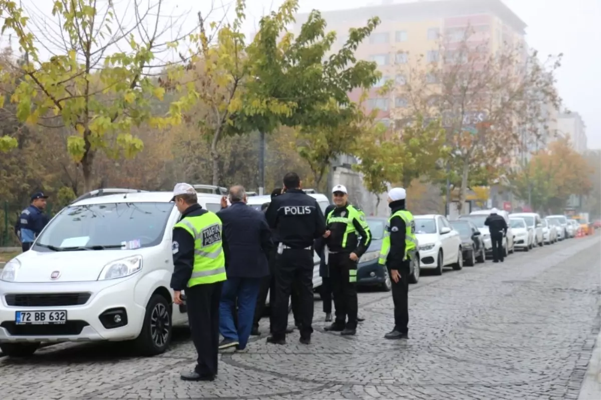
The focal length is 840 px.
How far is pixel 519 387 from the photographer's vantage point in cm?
759

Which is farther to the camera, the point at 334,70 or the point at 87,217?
the point at 334,70

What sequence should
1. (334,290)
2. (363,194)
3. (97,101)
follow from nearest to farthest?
(334,290)
(97,101)
(363,194)

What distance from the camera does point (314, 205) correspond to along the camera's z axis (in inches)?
388

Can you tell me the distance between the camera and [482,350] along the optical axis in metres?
9.69

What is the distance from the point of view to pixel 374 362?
344 inches

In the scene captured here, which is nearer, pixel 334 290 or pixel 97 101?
pixel 334 290

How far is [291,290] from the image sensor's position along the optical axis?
33.9ft

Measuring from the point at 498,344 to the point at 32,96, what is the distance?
7.45m

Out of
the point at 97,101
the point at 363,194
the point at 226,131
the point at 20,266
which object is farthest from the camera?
the point at 363,194

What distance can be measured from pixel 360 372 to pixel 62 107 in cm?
730

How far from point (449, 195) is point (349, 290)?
39.2 meters

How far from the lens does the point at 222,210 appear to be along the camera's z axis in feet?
30.9

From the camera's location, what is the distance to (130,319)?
8.67 meters

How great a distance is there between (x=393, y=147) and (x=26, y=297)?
81.8 ft

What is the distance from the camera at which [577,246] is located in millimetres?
45094

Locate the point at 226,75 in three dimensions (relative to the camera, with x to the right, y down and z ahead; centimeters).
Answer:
(-159, -267, 1802)

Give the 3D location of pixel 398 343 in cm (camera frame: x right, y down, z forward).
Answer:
(118, 171, 1005)

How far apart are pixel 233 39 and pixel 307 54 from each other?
256 cm

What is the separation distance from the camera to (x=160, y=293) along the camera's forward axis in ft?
30.5

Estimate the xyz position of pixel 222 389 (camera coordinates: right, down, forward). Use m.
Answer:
(-0.68, 1.66, 7.37)

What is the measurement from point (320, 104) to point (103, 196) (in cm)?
1084

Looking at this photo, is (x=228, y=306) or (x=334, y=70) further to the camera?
(x=334, y=70)
